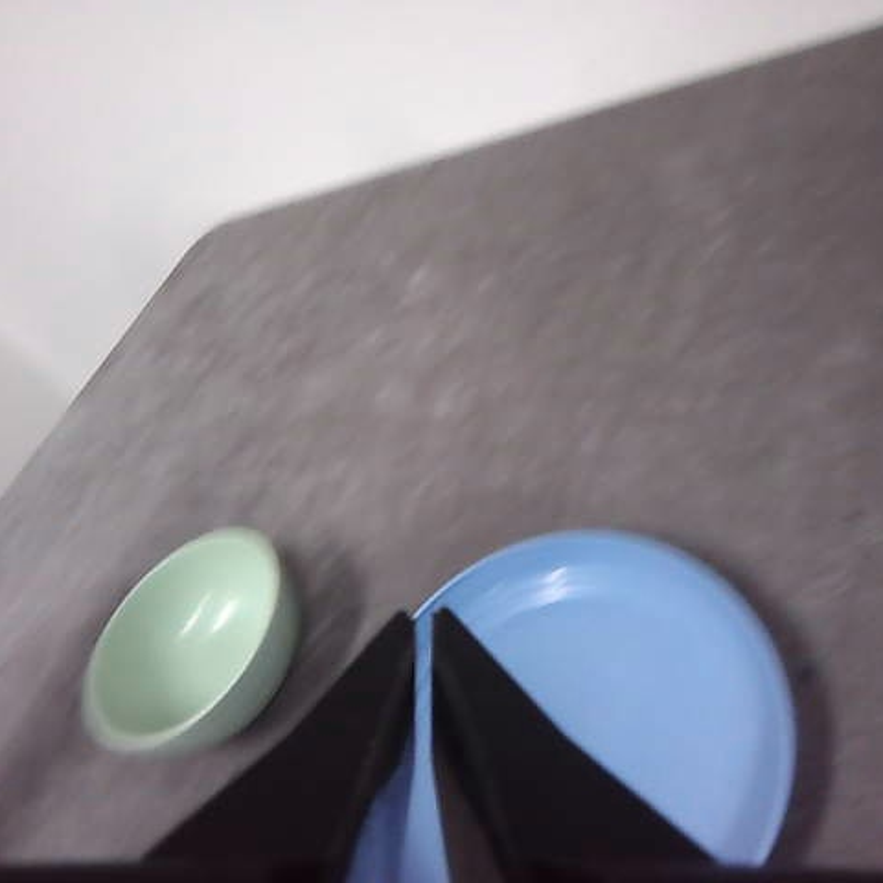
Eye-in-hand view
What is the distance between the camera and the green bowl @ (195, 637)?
Close to 53.9 cm.

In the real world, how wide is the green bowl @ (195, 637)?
Approximately 13.5 cm.

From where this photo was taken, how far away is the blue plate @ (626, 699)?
Maybe 37.3 cm.

